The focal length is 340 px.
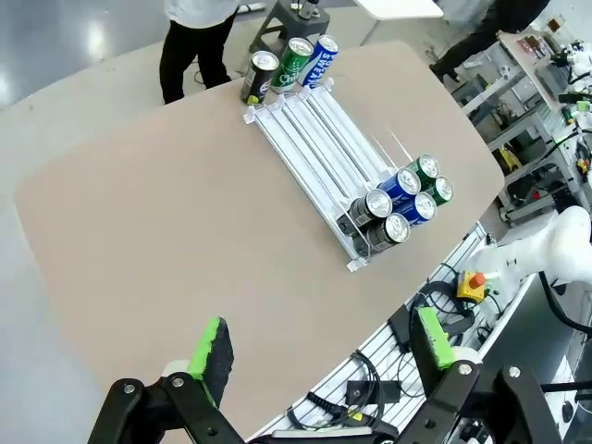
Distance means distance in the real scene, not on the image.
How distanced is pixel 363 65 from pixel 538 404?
3.038 ft

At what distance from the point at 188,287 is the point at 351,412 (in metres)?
0.461

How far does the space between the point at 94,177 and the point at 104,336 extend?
0.897 feet

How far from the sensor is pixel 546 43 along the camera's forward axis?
189.8 centimetres

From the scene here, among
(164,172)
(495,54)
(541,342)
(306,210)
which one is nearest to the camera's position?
(164,172)

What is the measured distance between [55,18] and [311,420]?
8.267 feet

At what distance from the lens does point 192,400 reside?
91 mm

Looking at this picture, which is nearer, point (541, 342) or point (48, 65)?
point (541, 342)

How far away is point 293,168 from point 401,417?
2.178 ft

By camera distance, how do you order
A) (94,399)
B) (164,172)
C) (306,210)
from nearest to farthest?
(164,172), (306,210), (94,399)

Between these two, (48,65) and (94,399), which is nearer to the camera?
(94,399)

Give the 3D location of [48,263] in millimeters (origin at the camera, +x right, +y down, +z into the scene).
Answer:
(-408, 62, 447)

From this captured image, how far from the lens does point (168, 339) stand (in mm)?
489

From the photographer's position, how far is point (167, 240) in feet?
1.751

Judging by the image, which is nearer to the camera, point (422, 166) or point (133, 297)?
point (133, 297)

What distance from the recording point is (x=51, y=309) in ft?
3.495

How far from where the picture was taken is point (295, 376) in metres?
0.541

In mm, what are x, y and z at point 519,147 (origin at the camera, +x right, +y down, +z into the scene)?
(1927, -674, 2375)

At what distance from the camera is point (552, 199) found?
5.980 feet

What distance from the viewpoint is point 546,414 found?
0.222ft

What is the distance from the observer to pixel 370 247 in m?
0.596

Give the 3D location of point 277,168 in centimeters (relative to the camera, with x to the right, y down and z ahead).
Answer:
(-3.5, -11.1, 64.7)

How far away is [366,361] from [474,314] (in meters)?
0.381
